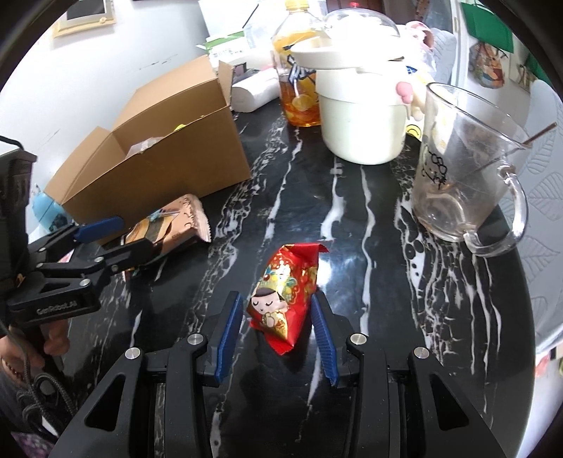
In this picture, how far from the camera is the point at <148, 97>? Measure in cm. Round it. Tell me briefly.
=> The depth of the point at <148, 97> is 33 centimetres.
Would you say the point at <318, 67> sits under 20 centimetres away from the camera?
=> yes
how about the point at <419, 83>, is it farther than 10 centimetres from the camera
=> yes
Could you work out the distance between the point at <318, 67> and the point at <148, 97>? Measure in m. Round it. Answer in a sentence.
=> The vector from the point at <318, 67> to the point at <148, 97> has a length of 0.41 metres.
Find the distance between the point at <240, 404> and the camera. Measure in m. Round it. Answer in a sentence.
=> The point at <240, 404> appears at a camera distance of 0.11 metres.
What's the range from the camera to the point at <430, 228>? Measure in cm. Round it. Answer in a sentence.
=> From where the picture was taken, the point at <430, 228> is about 15 centimetres away.
